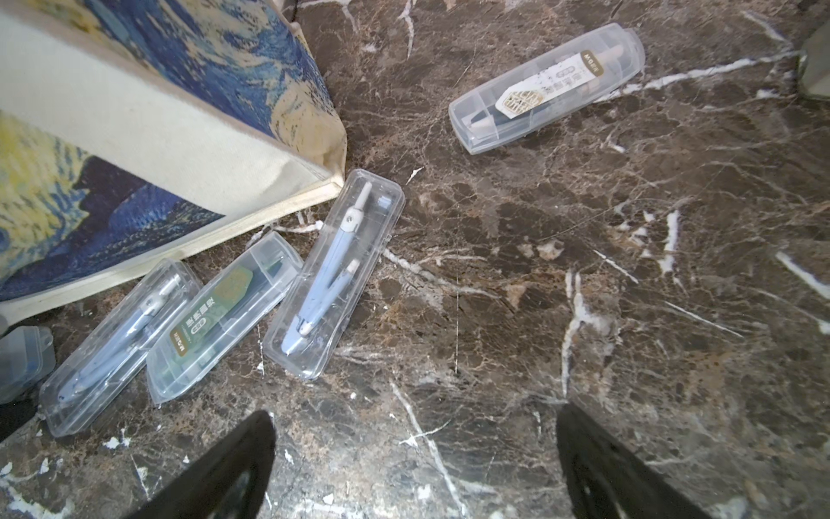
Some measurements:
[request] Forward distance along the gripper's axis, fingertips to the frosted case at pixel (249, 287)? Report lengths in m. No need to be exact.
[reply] 0.11 m
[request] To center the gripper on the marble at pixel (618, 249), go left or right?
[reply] right
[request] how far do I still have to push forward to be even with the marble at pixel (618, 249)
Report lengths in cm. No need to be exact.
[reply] 11 cm
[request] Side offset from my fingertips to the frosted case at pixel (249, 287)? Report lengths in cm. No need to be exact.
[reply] left: 12 cm
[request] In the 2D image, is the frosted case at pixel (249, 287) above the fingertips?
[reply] yes
